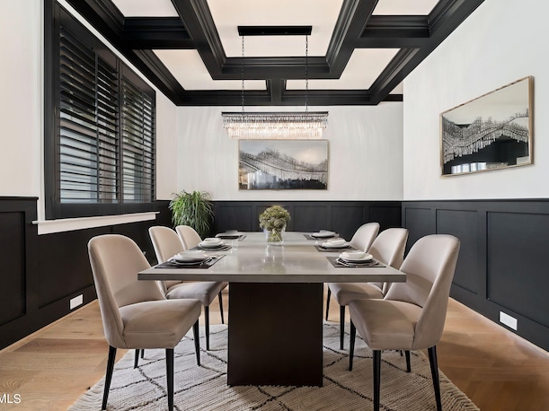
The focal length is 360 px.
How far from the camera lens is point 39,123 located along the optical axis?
2.84m

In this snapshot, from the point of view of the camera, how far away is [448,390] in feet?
6.65

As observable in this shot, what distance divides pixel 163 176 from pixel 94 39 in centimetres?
256

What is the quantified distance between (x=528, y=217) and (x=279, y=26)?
3.02m

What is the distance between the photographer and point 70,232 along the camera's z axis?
3.31 meters

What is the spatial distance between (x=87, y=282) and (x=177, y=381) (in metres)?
2.00

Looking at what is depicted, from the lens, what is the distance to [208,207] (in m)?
6.38

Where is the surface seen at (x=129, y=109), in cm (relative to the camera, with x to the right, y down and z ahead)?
(-176, -116, 442)

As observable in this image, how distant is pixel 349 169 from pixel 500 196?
3495mm

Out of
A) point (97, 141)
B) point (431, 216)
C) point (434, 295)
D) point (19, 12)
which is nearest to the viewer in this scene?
point (434, 295)

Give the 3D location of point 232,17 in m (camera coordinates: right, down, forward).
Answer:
(-0.43, -1.93, 3.72)

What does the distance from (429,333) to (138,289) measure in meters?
1.64

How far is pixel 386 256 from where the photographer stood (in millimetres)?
2707

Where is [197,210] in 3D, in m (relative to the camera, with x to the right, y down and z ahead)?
(-1.25, 0.08, 5.89)

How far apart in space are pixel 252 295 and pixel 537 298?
6.89 ft

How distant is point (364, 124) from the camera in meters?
6.45

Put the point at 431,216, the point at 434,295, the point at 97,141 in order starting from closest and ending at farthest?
the point at 434,295
the point at 97,141
the point at 431,216

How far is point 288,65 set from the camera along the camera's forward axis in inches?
189

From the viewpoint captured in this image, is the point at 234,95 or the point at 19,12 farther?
the point at 234,95

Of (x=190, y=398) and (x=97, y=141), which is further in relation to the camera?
(x=97, y=141)

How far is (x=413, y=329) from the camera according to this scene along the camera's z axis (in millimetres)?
1764

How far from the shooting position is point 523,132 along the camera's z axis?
108 inches
